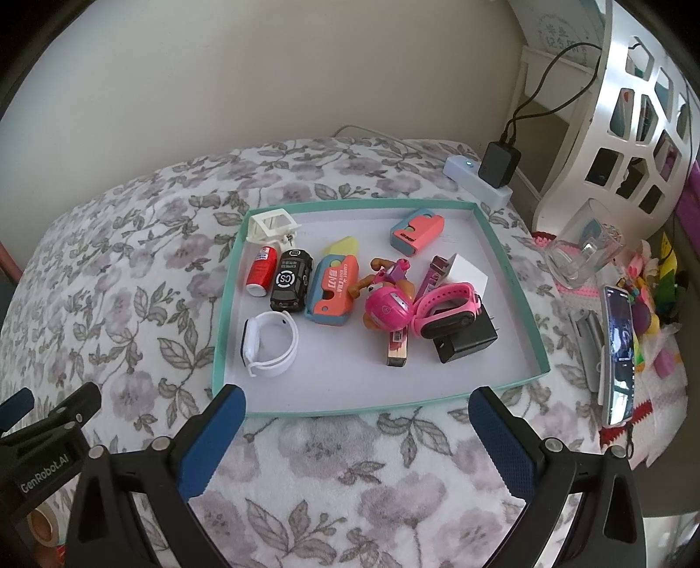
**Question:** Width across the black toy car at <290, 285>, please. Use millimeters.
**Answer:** 33 mm

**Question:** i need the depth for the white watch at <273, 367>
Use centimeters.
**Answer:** 20.1 cm

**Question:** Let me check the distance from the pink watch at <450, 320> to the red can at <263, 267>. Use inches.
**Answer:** 7.2 in

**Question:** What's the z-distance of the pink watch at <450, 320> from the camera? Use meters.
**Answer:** 0.198 m

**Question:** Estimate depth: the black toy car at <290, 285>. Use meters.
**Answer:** 0.237 m

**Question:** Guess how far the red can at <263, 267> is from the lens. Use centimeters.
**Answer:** 25.8 cm

